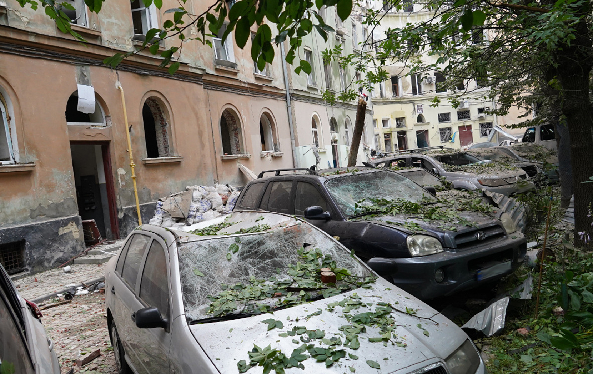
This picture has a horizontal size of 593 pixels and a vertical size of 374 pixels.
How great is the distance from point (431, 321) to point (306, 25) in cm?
210

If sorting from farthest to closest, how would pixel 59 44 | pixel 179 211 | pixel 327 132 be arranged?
pixel 327 132 → pixel 179 211 → pixel 59 44

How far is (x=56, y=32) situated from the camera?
34.2 ft

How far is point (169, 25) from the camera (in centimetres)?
291

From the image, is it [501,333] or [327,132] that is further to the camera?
[327,132]

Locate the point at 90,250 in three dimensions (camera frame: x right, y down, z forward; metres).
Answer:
(-5.03, 1.54, 10.69)

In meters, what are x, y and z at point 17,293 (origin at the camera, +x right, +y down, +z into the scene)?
(-1.96, 0.75, 3.06)

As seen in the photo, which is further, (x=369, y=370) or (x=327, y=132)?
(x=327, y=132)

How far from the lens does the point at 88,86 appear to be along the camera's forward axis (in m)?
11.0

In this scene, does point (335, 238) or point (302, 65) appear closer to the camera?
point (302, 65)

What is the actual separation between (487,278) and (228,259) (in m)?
2.80

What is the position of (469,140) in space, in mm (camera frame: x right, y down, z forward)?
(16773, -4538, 44290)

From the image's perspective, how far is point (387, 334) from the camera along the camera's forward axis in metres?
2.81

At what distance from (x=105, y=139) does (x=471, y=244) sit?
980 centimetres

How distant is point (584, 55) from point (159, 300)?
5932mm

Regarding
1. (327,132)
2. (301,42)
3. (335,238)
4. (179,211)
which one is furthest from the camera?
(327,132)

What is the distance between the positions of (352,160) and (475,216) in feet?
25.5

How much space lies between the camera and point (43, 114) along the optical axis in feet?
32.9

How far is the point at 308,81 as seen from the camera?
76.9 ft

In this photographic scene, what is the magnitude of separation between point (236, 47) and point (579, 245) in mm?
14782

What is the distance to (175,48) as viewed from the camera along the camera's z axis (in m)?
2.96

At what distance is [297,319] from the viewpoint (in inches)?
116

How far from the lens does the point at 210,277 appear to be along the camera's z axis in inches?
131
